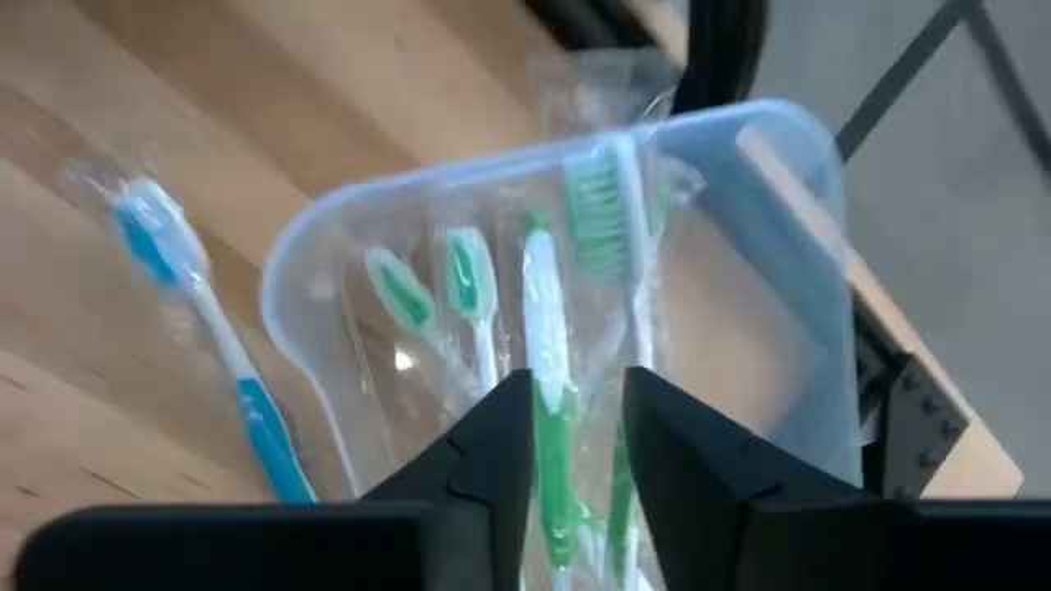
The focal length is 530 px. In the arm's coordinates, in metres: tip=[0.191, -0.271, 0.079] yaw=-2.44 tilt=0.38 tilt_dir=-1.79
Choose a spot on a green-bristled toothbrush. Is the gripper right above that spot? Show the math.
Green-bristled toothbrush: pixel (542, 284)
Spot straight below the gripper: (507, 326)
Offset right in the picture: about 0.009 m
Offset up in the picture: about 0.014 m
Picture right, in the arm's axes = (cos(yaw), sin(yaw)) = (cos(-2.44), sin(-2.44)) = (-0.764, -0.645)
Picture up, in the arm's axes = (-sin(yaw), cos(yaw)) = (0.645, -0.764)
Move = offset right * picture right + offset up * picture up = 0.009 * (-0.764, -0.645) + 0.014 * (0.645, -0.764) = (0.002, -0.017) m
New position = tip + move = (0.191, -0.271) + (0.002, -0.017) = (0.193, -0.288) m
Length of the move = sqrt(0.002^2 + (-0.017)^2) = 0.017 m
Lined up (within 0.02 m)? 0.017 < 0.02, so yes
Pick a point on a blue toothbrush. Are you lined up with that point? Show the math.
Blue toothbrush: pixel (158, 237)
Spot straight below the gripper: (507, 326)
Offset right in the picture: about -0.097 m
Offset up in the picture: about 0.029 m
Picture right, in the arm's axes = (cos(yaw), sin(yaw)) = (cos(-2.44), sin(-2.44)) = (-0.764, -0.645)
Picture up, in the arm's axes = (-sin(yaw), cos(yaw)) = (0.645, -0.764)
Move = offset right * picture right + offset up * picture up = -0.097 * (-0.764, -0.645) + 0.029 * (0.645, -0.764) = (0.093, 0.040) m
New position = tip + move = (0.191, -0.271) + (0.093, 0.040) = (0.284, -0.231) m
Length of the move = sqrt(0.093^2 + 0.040^2) = 0.101 m
Lined up (within 0.02 m)? 0.101 >= 0.02, so no
